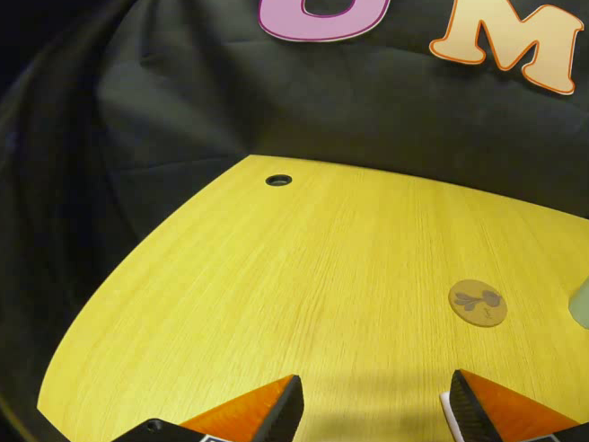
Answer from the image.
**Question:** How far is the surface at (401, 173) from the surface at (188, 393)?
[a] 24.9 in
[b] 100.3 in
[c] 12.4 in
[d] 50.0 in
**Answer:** a

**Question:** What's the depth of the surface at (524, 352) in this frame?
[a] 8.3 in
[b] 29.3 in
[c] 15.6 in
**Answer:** a

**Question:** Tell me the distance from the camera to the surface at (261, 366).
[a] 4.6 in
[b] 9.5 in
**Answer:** b

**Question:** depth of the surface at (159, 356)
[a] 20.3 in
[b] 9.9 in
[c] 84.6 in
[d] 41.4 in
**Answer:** b

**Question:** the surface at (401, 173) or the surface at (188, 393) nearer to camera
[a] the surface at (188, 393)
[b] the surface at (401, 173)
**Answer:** a

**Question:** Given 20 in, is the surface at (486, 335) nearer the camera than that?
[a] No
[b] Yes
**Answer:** b

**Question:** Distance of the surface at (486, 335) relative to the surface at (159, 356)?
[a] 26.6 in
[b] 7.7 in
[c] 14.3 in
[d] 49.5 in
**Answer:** c

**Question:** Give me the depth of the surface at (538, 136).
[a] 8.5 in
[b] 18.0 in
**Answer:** b

